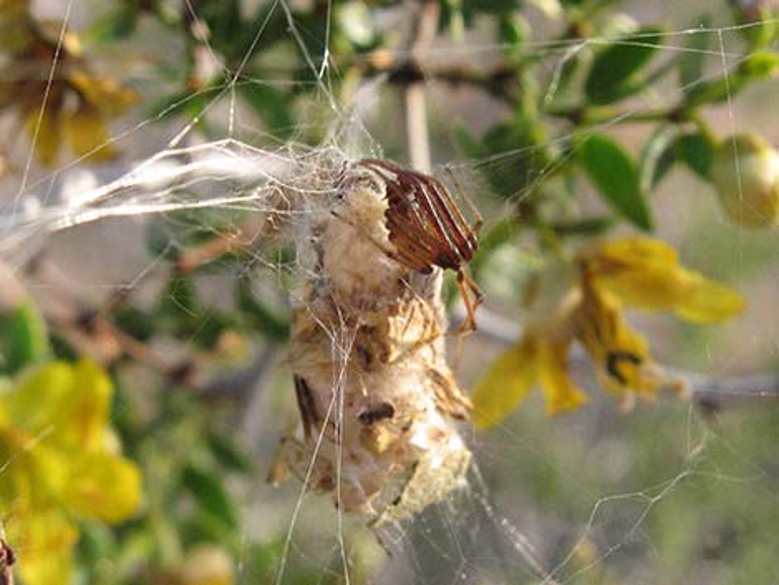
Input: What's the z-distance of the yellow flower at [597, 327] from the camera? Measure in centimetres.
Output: 15.4
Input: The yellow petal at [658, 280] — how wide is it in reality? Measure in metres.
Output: 0.005
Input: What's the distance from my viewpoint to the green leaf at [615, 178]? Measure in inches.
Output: 6.0
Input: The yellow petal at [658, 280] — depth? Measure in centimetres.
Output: 15.6
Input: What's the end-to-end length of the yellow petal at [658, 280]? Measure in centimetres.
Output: 1.4
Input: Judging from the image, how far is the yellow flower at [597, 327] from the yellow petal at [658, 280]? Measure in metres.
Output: 0.007
